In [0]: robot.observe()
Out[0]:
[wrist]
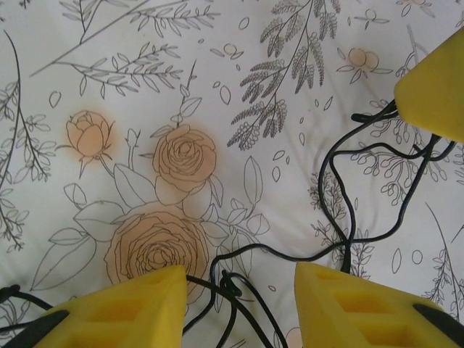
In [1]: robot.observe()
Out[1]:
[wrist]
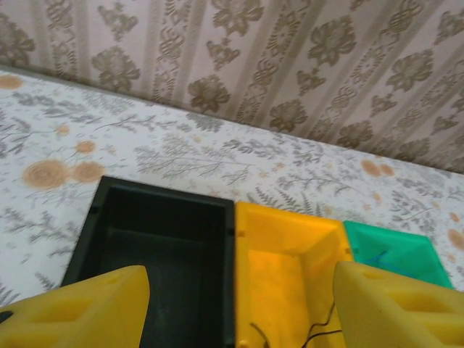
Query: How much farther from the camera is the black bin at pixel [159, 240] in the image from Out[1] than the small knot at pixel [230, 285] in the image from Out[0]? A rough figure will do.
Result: 18 cm
